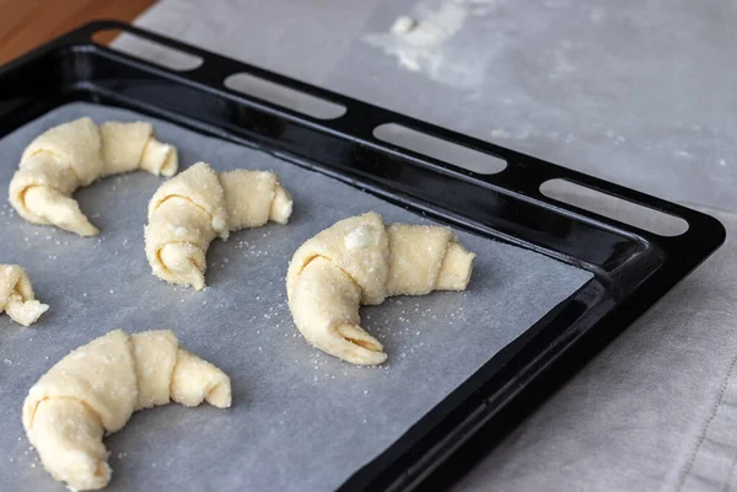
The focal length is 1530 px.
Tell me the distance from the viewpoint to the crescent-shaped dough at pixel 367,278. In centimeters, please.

roughly 68.5 centimeters

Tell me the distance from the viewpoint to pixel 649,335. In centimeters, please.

roughly 70.5 centimeters

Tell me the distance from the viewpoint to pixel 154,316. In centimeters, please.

roughly 69.9 centimeters

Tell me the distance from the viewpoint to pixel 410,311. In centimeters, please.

roughly 69.6 centimeters

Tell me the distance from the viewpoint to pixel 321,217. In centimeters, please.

roughly 75.7 centimeters

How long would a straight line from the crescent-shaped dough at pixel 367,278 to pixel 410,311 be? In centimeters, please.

roughly 2.7 centimeters

